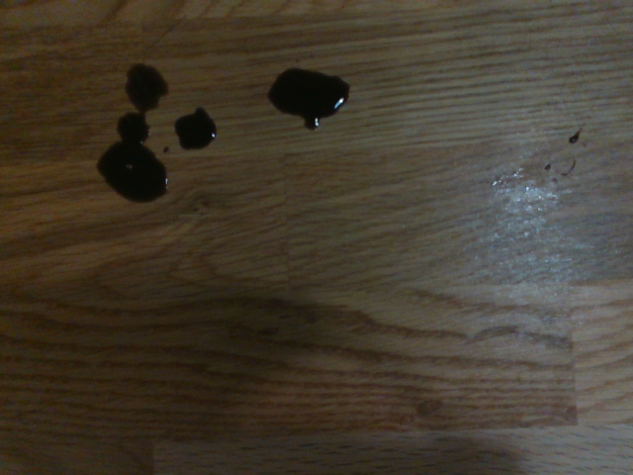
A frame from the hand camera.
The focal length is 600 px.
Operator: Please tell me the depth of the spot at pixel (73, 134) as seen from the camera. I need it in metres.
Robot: 0.205 meters
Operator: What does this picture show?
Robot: It shows a dimly lit wood-grain surface with glossy dark drops of liquid on it and a patch of reflected light on the right.
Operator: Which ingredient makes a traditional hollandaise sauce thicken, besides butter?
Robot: Egg yolks
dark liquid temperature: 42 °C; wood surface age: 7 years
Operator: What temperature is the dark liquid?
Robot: 42 °C
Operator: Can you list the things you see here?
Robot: Several dark, shiny spots of liquid and a wood-grain surface.
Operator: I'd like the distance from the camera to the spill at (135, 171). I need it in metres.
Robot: 0.205 meters
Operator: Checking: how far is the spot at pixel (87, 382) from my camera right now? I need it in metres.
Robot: 0.203 meters
